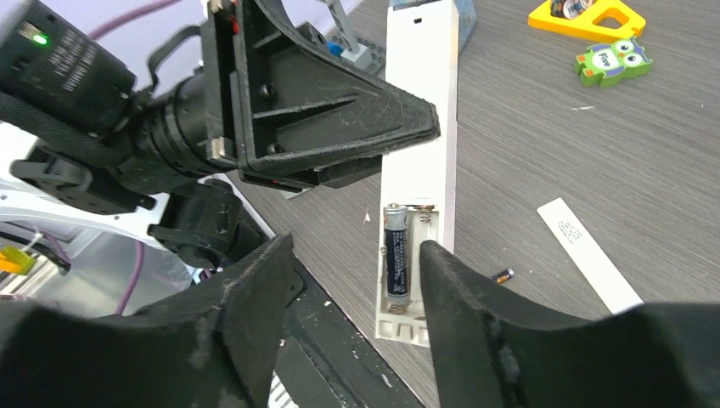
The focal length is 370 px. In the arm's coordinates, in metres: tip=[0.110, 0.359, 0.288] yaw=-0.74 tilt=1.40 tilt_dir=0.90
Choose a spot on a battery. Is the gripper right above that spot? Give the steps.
Battery: pixel (393, 212)
Going straight down, the gripper lands at: (449, 343)
Error right in the image ≈ 0.016 m (as if seen from straight overhead; perspective puts the point's pixel left of the landing spot)
Error up in the image ≈ 0.016 m
Image right, in the arm's axes = (cos(yaw), sin(yaw)) = (cos(-0.74), sin(-0.74)) = (0.738, -0.674)
Image up, in the arm's axes = (-sin(yaw), cos(yaw)) = (0.674, 0.738)
Move = error right × image right + error up × image up = 0.016 × (0.738, -0.674) + 0.016 × (0.674, 0.738) = (0.023, 0.001) m
New position = tip + move = (0.110, 0.359) + (0.023, 0.001) = (0.133, 0.360) m
Distance to move = √(0.023² + 0.001²) = 0.023 m
Lined up (within 0.02 m)? 0.023 ≥ 0.02, so no
